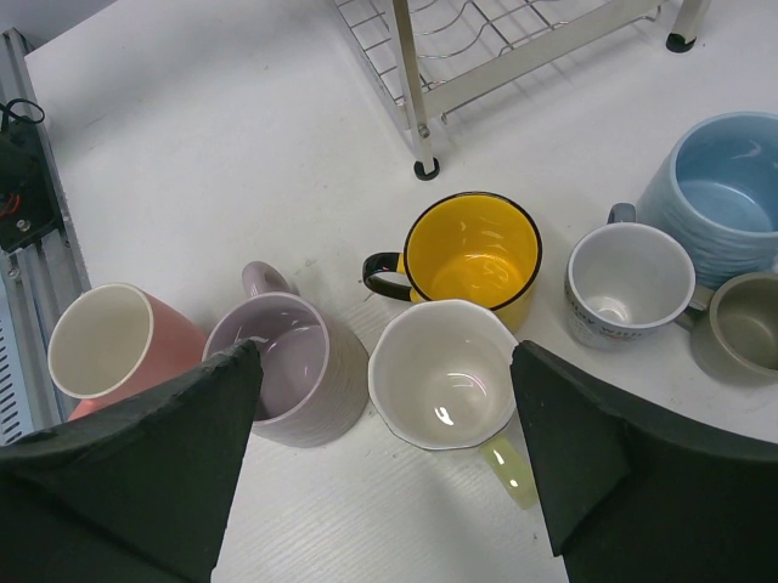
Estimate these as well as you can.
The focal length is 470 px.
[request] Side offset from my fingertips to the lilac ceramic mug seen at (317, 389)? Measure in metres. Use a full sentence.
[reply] The sideways correction needed to align the end effector with the lilac ceramic mug seen at (317, 389) is 0.044 meters left.
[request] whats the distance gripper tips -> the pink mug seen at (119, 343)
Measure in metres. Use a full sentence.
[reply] From the fingertips, the distance to the pink mug seen at (119, 343) comes to 0.304 meters.
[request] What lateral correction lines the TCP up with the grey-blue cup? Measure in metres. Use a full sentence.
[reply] To be in line with the grey-blue cup, the fingertips should slide 0.243 meters right.
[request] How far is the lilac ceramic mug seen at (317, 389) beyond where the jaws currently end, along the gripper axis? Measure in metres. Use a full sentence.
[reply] Moving straight along its axis, the tool tip reaches the level of the lilac ceramic mug seen at (317, 389) after 0.059 meters.
